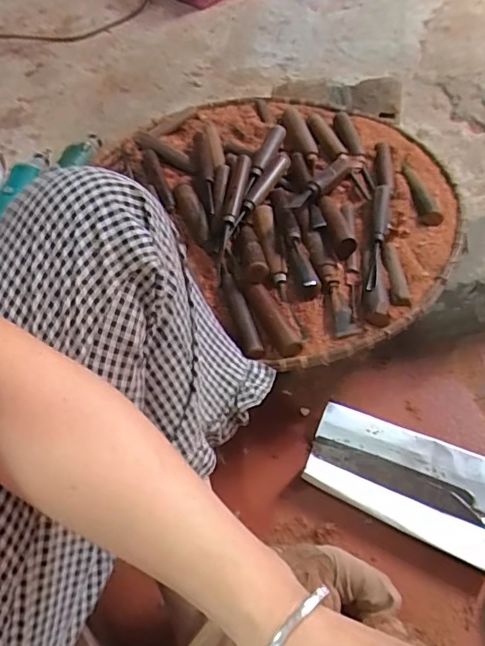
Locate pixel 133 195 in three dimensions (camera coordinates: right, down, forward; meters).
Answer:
(-0.079, -0.093, 0.369)

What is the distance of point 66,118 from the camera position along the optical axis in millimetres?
926

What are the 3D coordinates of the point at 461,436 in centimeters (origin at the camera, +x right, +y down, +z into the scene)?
(26.0, 13.5, 60.4)

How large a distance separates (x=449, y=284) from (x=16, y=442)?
492 millimetres

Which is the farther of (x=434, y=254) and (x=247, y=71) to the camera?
(x=247, y=71)

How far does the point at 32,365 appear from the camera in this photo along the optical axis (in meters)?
0.267

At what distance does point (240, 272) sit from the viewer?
609mm

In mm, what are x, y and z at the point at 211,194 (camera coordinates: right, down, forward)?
(-41, -169, 667)

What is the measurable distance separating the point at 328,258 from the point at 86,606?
0.417m

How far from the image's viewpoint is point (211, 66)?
1070mm

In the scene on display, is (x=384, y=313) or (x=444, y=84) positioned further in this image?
(x=444, y=84)

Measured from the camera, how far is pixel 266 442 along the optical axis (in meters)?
0.600

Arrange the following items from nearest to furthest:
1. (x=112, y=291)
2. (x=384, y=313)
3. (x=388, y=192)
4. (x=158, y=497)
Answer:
(x=158, y=497)
(x=112, y=291)
(x=384, y=313)
(x=388, y=192)

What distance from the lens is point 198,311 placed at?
17.69 inches

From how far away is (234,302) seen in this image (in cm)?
57.7

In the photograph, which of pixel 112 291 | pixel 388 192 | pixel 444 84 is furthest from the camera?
pixel 444 84

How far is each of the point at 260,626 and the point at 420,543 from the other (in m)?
0.332

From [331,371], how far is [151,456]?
16.23 inches

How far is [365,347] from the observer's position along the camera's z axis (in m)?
0.533

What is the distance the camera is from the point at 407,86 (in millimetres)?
1009

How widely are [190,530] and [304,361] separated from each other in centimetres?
29.7

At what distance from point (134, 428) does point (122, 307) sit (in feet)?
0.316

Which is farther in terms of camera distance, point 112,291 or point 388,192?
point 388,192
